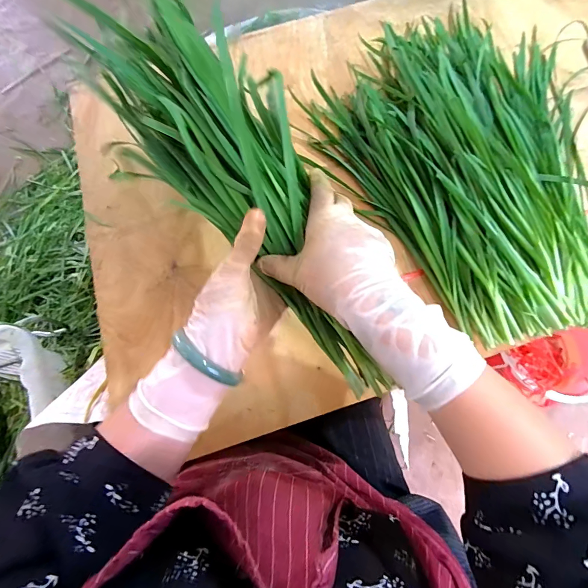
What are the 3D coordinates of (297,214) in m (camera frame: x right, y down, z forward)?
(0.003, -0.066, 0.287)

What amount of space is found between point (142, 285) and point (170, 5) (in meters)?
0.305

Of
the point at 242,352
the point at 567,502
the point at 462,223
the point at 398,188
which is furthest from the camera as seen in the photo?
the point at 398,188

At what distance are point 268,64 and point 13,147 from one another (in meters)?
1.114

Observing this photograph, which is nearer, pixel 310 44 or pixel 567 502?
pixel 567 502

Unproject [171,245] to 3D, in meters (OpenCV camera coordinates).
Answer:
(-0.164, -0.066, 0.473)

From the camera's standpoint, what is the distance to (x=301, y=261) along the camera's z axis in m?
0.267

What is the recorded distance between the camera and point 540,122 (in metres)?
0.464

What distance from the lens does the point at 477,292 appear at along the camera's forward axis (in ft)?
1.250

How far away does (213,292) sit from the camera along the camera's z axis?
0.899ft

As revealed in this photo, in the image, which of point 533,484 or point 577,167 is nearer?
point 533,484

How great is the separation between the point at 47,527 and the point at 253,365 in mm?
222

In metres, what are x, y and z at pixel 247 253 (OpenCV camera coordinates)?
(-0.036, -0.031, 0.269)

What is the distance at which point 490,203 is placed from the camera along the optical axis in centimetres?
39.9

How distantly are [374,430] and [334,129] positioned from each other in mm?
421

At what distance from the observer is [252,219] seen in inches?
10.03

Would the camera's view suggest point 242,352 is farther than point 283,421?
No

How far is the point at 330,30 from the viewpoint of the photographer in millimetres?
575

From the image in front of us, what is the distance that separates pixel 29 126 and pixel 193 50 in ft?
4.663

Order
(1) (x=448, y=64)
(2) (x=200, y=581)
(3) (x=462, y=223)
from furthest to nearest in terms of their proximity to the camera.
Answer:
1. (1) (x=448, y=64)
2. (3) (x=462, y=223)
3. (2) (x=200, y=581)

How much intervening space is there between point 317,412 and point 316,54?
0.565 metres

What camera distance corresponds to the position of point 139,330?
444mm

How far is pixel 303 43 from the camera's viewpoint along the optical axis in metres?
0.576
